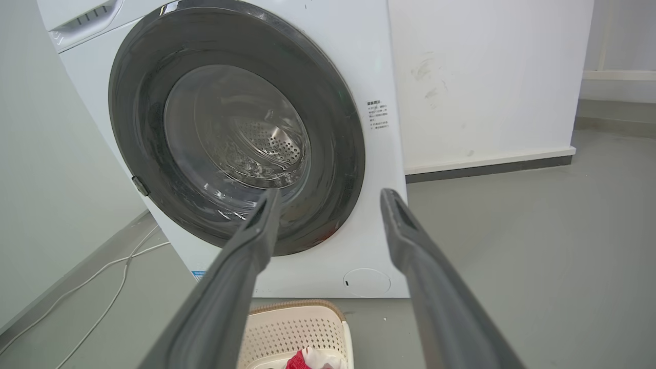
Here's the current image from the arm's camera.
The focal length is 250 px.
How long would a straight line from the surface at (103, 345) to the surface at (228, 53) be?
a: 95.9 centimeters b: 44.0 centimeters c: 20.2 centimeters d: 9.2 centimeters
a
i need the depth for the surface at (224, 192)
a: 255.7 centimeters b: 526.3 centimeters c: 60.4 centimeters d: 124.3 centimeters
c
How far does the camera sit from the surface at (282, 104)?
a: 24.5 centimeters b: 46.2 centimeters c: 87.1 centimeters d: 163.9 centimeters
b
